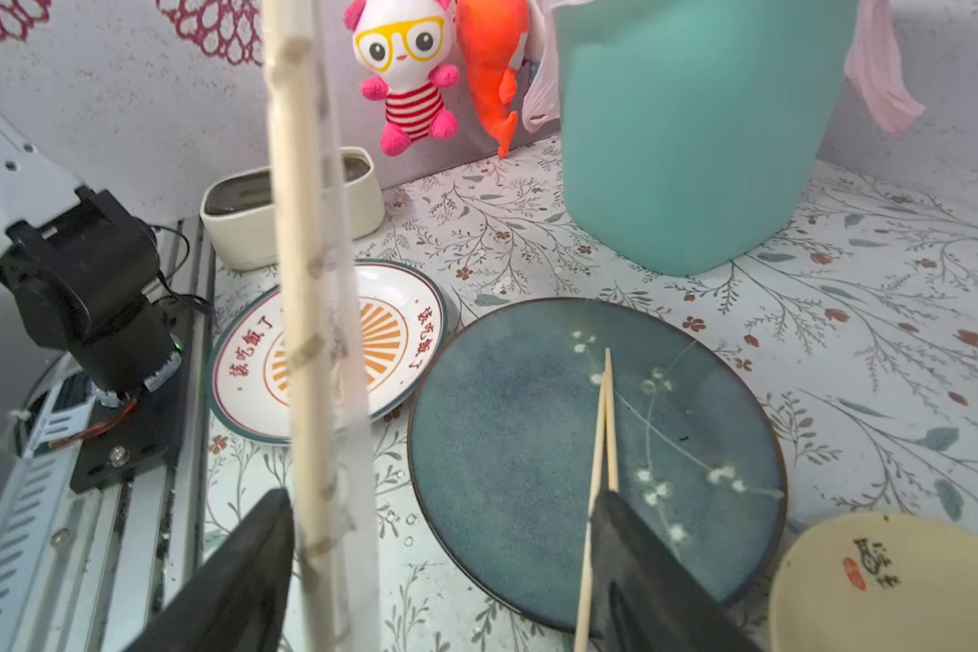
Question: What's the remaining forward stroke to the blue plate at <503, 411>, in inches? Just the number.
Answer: 6.9

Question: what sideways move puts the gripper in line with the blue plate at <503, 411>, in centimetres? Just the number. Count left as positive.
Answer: -4.0

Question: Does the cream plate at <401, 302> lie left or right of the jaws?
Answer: left

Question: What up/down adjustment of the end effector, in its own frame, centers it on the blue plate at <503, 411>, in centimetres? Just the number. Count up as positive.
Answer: -13.8

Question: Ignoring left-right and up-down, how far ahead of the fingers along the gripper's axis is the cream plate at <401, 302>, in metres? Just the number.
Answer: 0.302

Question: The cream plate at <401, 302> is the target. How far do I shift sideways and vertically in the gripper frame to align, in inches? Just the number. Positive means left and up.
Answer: (1.7, -5.2)

